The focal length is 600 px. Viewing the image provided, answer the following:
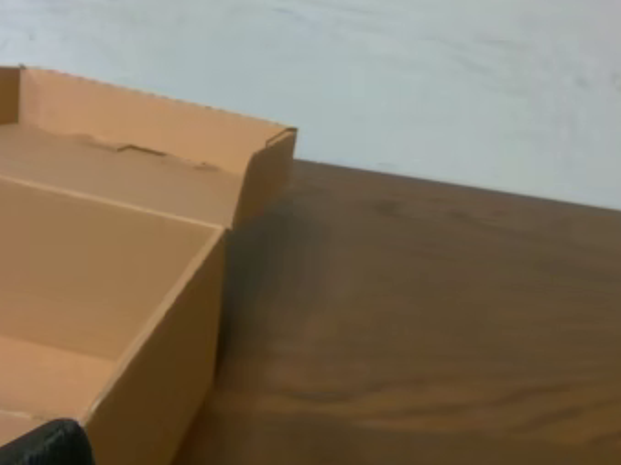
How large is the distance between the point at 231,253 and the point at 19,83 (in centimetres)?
18.4

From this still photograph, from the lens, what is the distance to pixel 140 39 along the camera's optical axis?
575 millimetres

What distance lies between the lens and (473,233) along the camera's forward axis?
1.773 feet

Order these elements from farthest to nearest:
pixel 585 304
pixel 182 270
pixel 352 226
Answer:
pixel 352 226 > pixel 585 304 > pixel 182 270

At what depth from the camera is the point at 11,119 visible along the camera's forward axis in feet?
1.405

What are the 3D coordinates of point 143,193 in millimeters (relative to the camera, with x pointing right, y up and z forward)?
(-86, 20, 322)

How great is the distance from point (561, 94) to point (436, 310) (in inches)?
11.68

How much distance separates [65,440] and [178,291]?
0.483 ft

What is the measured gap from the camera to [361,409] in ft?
1.093

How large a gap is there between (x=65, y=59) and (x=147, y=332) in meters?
0.454

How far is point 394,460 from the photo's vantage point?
0.999ft

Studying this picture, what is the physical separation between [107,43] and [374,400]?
425mm

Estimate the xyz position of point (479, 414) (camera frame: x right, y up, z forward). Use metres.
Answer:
(0.100, -0.108, 0.341)

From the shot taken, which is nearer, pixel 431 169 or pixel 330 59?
pixel 330 59

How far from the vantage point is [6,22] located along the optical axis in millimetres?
573

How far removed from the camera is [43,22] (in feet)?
1.875

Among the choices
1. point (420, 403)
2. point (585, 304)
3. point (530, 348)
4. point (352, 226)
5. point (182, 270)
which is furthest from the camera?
point (352, 226)

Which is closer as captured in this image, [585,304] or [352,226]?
[585,304]

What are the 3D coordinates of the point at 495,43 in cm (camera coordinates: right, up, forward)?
(17.8, 18.2, 55.9)

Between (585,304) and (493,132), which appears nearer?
(585,304)

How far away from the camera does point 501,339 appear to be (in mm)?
406

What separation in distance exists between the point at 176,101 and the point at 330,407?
0.751ft

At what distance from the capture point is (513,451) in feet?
1.045
